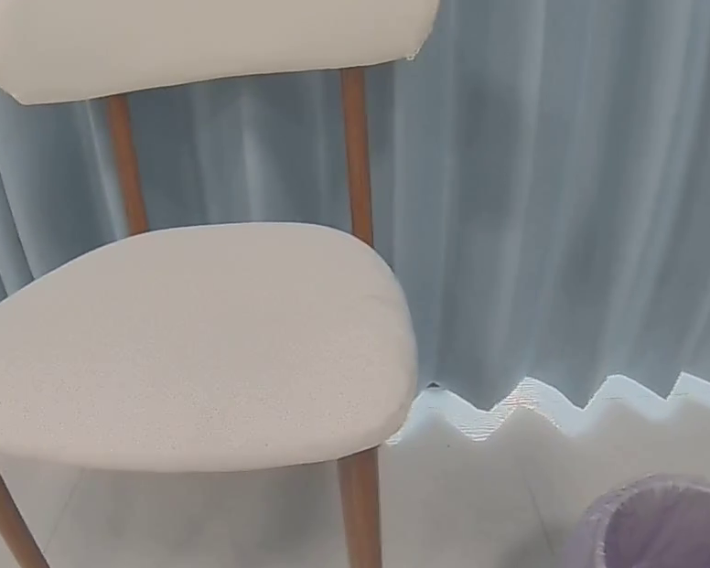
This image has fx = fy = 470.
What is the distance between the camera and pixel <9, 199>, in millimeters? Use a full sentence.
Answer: The depth of pixel <9, 199> is 652 mm.
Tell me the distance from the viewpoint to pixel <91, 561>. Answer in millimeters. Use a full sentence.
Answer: From the lens, pixel <91, 561> is about 603 mm away.
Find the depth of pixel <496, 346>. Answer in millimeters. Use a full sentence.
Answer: From where the picture was taken, pixel <496, 346> is about 784 mm away.
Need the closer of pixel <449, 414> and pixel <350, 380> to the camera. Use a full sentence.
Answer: Of pixel <449, 414> and pixel <350, 380>, the one in front from the camera's view is pixel <350, 380>.
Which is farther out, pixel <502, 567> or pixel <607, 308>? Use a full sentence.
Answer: When pixel <502, 567> and pixel <607, 308> are compared by camera distance, the farther is pixel <607, 308>.
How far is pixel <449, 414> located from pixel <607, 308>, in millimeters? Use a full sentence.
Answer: The vector from pixel <449, 414> to pixel <607, 308> has a length of 361 mm.
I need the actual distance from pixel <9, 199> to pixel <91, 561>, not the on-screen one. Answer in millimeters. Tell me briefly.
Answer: Straight-line distance, pixel <9, 199> to pixel <91, 561>: 581 mm.
